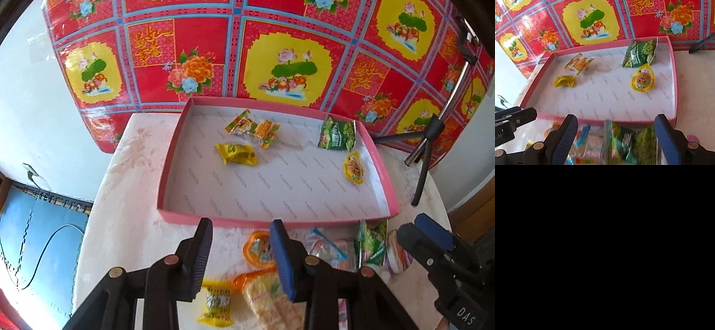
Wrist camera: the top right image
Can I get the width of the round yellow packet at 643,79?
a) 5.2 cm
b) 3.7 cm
b

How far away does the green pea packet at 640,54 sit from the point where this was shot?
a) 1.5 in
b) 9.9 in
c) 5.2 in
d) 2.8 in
b

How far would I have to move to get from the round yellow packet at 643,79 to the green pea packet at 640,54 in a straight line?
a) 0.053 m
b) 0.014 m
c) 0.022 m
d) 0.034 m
a

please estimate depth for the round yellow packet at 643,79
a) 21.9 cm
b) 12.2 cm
a

